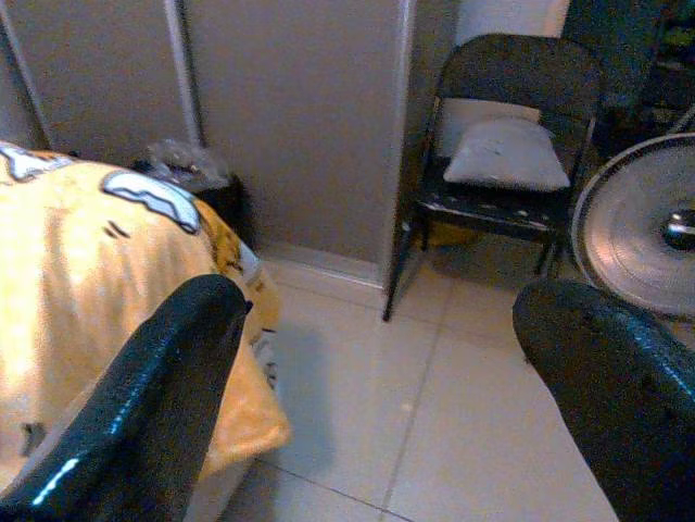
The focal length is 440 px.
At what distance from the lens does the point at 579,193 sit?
43.69 inches

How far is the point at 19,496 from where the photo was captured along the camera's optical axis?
5.0cm

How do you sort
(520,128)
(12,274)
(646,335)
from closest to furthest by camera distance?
(646,335), (12,274), (520,128)

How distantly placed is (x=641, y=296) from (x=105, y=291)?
1.144 metres

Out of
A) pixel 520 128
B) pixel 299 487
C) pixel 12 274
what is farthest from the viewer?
pixel 520 128

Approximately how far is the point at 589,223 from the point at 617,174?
13.3 centimetres

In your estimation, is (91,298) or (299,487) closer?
(91,298)

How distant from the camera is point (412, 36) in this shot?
0.931 m

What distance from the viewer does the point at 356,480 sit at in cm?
82.2

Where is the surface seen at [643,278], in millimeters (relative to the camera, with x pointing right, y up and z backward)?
(718, -56, -1055)

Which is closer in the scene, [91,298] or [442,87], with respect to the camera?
[91,298]

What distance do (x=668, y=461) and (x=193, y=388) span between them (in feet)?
0.241

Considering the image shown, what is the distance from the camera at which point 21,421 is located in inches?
12.67

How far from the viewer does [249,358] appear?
0.576 m

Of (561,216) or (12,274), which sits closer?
(12,274)

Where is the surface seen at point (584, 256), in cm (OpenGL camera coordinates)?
(61.1, -0.1, -112.1)

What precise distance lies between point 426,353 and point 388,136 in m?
0.540

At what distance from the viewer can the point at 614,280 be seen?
3.558ft

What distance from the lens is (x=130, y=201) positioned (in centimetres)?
49.0

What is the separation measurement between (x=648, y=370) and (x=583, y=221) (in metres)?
1.204

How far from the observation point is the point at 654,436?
6.4 cm

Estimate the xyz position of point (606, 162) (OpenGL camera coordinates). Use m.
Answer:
(0.641, 0.230, -1.077)

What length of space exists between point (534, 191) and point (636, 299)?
380 mm
